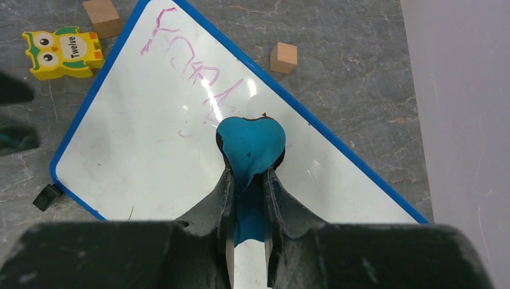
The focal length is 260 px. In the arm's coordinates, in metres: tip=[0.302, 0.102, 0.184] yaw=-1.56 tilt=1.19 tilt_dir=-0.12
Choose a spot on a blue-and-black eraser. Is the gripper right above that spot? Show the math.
Blue-and-black eraser: at (250, 144)
Going straight down, the gripper lands at: (250, 174)
Error right in the image ≈ -0.006 m
Error up in the image ≈ 0.012 m
Image right, in the arm's axes = (cos(yaw), sin(yaw)) = (cos(-1.56), sin(-1.56)) = (0.011, -1.000)
Image up, in the arm's axes = (-sin(yaw), cos(yaw)) = (1.000, 0.011)
Move = error right · image right + error up · image up = -0.006 · (0.011, -1.000) + 0.012 · (1.000, 0.011) = (0.012, 0.006) m
Goal = tip + move = (0.302, 0.102) + (0.012, 0.006) = (0.314, 0.108) m
Length of the move = √(0.012² + 0.006²) = 0.013 m
Lined up (within 0.02 m)? 0.013 < 0.02, so yes
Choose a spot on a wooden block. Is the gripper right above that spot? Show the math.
Wooden block: at (102, 17)
Going straight down, the gripper lands at: (250, 174)
Error right in the image ≈ -0.133 m
Error up in the image ≈ 0.195 m
Image right, in the arm's axes = (cos(yaw), sin(yaw)) = (cos(-1.56), sin(-1.56)) = (0.011, -1.000)
Image up, in the arm's axes = (-sin(yaw), cos(yaw)) = (1.000, 0.011)
Move = error right · image right + error up · image up = -0.133 · (0.011, -1.000) + 0.195 · (1.000, 0.011) = (0.194, 0.135) m
Goal = tip + move = (0.302, 0.102) + (0.194, 0.135) = (0.496, 0.237) m
Length of the move = √(0.194² + 0.135²) = 0.236 m
Lined up (within 0.02 m)? 0.236 ≥ 0.02, so no
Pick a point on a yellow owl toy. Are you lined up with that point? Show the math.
Yellow owl toy: at (62, 51)
Going straight down, the gripper lands at: (250, 174)
Error right in the image ≈ -0.168 m
Error up in the image ≈ 0.151 m
Image right, in the arm's axes = (cos(yaw), sin(yaw)) = (cos(-1.56), sin(-1.56)) = (0.011, -1.000)
Image up, in the arm's axes = (-sin(yaw), cos(yaw)) = (1.000, 0.011)
Move = error right · image right + error up · image up = -0.168 · (0.011, -1.000) + 0.151 · (1.000, 0.011) = (0.149, 0.170) m
Goal = tip + move = (0.302, 0.102) + (0.149, 0.170) = (0.451, 0.272) m
Length of the move = √(0.149² + 0.170²) = 0.226 m
Lined up (within 0.02 m)? 0.226 ≥ 0.02, so no
